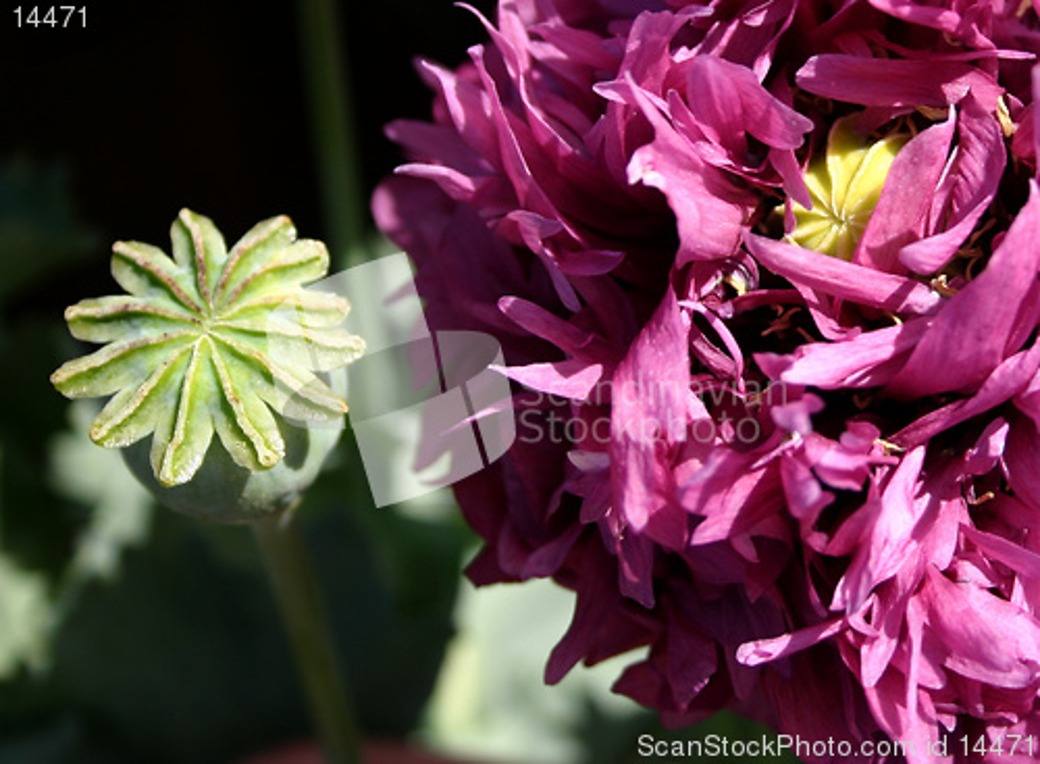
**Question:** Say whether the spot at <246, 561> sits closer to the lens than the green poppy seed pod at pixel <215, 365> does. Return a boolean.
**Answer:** false

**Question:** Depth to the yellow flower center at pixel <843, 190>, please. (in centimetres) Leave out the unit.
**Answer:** 20.8

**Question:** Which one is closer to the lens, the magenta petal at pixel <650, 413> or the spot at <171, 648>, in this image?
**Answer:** magenta petal at pixel <650, 413>

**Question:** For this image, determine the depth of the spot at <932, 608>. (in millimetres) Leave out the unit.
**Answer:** 202

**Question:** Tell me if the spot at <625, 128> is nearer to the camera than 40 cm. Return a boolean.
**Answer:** true

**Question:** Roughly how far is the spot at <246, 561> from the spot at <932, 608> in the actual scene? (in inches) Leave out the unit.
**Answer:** 4.6

